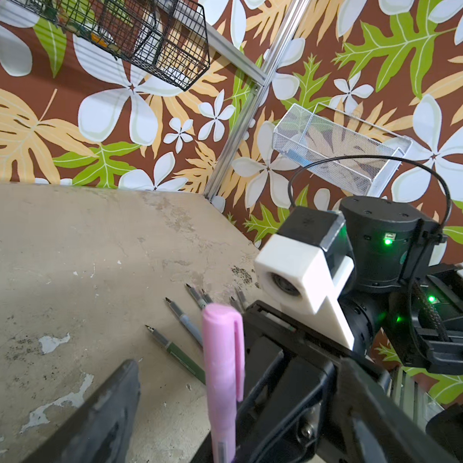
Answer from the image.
Which side of the fingers is the pink pen on, and how far over, in cm?
0.4 centimeters to the left.
In the picture from the camera on the wrist, what's the up/down difference between the pink pen and the gripper's direction line, in cm?
1.8 centimeters up.
